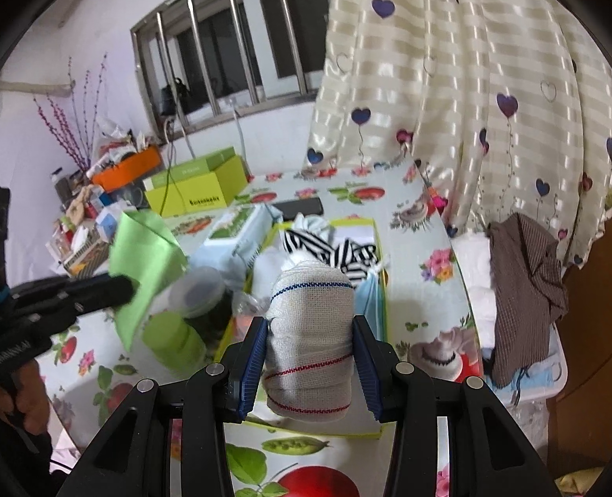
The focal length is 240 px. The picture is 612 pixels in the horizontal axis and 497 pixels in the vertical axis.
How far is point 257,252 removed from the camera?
1.035ft

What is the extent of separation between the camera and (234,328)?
0.748 ft

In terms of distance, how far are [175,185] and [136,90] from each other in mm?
513

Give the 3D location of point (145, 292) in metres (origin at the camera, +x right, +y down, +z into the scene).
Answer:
(-0.100, 0.026, 0.124)

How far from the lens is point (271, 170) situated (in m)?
0.680

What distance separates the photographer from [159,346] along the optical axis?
0.605 feet

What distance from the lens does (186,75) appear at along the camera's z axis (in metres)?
0.607

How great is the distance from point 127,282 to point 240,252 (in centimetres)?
17.7

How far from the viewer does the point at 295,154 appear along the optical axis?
2.075ft

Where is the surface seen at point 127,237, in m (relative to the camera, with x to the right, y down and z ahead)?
(-0.115, -0.008, 0.123)

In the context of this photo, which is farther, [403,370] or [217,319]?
[217,319]

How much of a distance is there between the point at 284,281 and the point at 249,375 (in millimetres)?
50

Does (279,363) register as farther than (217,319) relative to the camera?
No

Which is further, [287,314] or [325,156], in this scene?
[325,156]

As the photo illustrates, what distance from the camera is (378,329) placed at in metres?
0.194

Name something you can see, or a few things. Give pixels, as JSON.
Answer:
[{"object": "brown garment", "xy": [522, 291]}, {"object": "lime box", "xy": [380, 244]}, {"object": "clutter", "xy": [88, 205]}]

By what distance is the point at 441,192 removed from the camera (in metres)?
0.560

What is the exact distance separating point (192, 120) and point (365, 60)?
572 millimetres
